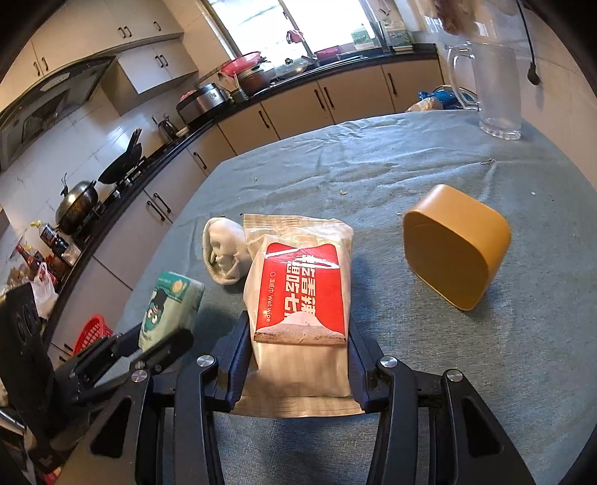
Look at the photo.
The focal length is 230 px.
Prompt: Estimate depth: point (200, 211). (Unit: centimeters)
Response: 37.2 centimeters

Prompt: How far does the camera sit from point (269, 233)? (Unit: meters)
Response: 0.143 meters

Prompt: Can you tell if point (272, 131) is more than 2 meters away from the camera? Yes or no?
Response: no

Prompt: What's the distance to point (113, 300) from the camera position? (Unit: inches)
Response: 27.5 inches

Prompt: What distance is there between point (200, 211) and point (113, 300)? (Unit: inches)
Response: 27.4 inches

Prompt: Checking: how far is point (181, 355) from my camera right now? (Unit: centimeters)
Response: 14.1 centimeters

